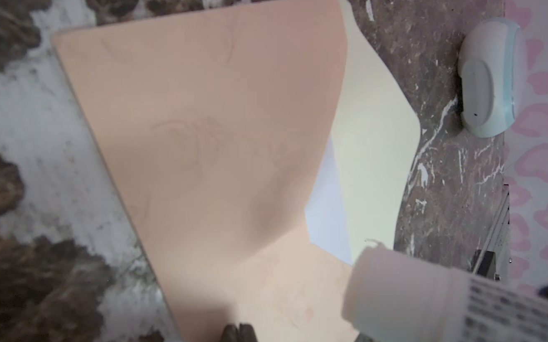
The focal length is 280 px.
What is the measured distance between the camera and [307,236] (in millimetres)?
126

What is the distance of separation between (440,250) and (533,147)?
441 mm

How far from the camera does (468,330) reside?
6.4 centimetres

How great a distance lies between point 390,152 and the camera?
0.624 feet

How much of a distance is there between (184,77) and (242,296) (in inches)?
2.81

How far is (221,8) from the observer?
9.0cm

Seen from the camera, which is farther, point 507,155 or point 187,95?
point 507,155

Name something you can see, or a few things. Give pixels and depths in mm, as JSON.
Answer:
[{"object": "envelope", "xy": [215, 139], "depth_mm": 87}]

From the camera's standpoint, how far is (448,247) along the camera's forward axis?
0.307 metres

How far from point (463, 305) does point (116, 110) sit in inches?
3.57

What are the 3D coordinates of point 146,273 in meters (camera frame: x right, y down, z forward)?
(-0.036, 0.027, 0.073)

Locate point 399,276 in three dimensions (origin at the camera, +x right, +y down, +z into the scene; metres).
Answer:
(0.030, 0.025, 0.073)

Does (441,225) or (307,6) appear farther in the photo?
(441,225)

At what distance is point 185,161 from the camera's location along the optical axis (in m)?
0.080

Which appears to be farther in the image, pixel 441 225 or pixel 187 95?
pixel 441 225

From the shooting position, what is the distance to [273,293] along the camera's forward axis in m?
0.110

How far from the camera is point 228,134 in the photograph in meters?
0.090

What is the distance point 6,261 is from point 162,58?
2.29 inches
